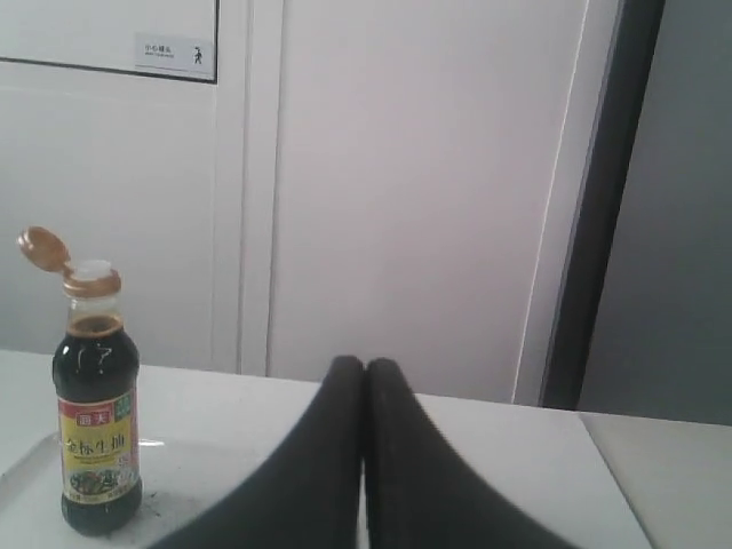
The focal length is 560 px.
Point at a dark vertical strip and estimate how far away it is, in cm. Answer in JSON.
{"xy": [602, 195], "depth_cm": 106.7}
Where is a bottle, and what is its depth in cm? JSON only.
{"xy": [98, 423], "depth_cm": 46.6}
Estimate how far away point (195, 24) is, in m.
1.068
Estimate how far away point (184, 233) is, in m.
1.162
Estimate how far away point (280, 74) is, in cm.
106.5
